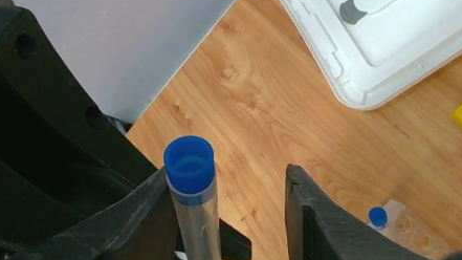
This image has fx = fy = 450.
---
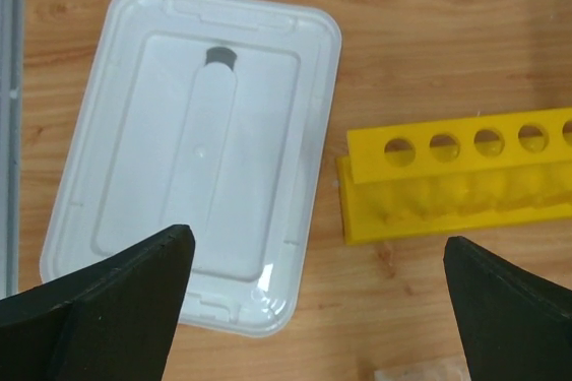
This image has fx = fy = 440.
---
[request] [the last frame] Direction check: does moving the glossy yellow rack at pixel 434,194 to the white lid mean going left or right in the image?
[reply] left
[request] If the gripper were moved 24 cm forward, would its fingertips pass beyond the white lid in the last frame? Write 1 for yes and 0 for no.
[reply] 1
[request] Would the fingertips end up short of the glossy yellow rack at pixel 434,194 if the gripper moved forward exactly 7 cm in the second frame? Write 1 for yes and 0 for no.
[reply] 1
